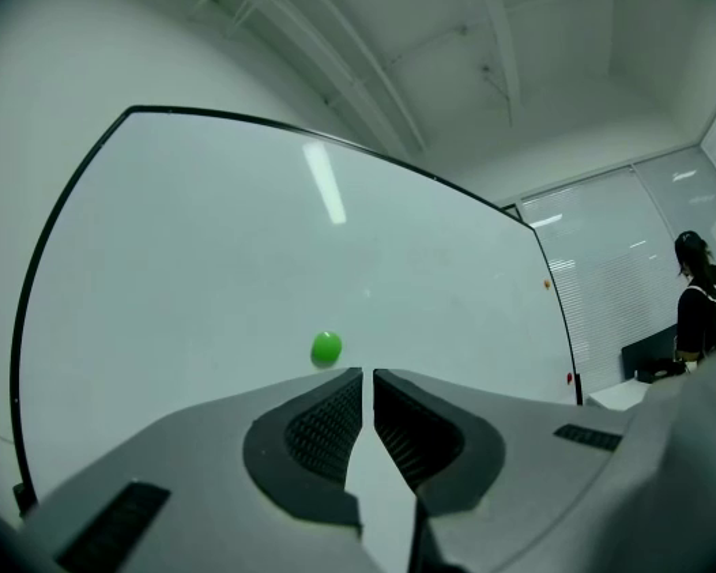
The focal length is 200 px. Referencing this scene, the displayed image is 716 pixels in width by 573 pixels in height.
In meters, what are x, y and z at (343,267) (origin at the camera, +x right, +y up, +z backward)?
(-0.017, 0.023, -0.245)

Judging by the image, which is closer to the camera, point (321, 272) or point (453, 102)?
point (321, 272)

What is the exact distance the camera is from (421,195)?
0.368 metres

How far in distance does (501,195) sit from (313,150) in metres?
2.158

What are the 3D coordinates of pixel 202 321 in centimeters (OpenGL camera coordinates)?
(-14.2, -3.4, -16.3)

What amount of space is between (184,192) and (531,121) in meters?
2.884

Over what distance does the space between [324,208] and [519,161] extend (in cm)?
240.0

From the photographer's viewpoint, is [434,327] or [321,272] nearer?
[321,272]

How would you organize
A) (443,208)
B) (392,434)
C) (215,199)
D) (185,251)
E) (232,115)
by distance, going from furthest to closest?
(443,208)
(232,115)
(215,199)
(185,251)
(392,434)

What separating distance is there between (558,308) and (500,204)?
60.34 inches

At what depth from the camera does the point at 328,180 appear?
11.02 inches

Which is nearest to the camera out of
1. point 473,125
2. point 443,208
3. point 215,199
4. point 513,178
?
point 215,199

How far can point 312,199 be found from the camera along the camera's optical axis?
257 millimetres

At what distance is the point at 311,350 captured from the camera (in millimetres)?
199

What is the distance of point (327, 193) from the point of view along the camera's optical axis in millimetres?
270

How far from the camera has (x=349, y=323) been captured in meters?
0.226

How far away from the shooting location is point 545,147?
1310 mm

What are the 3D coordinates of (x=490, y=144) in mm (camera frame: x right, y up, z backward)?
(1468, 1558, -1707)

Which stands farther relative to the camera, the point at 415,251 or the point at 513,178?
the point at 513,178

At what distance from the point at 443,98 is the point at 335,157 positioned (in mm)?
2439

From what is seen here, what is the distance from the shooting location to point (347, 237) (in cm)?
26.2

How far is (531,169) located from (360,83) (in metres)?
1.826

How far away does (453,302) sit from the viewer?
1.019 ft
